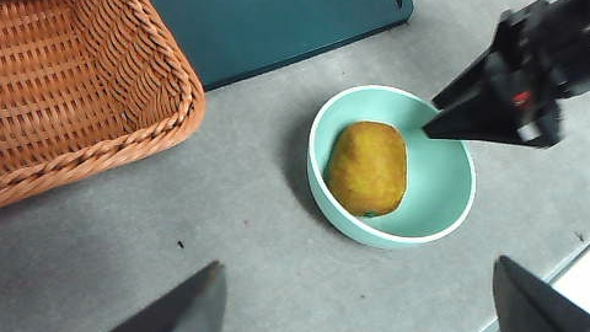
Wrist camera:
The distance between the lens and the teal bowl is four hundred one millimetres.
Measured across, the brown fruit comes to fifty-five millimetres.
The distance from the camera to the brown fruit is three hundred seventy-three millimetres.
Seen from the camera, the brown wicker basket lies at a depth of three hundred sixty-four millimetres.
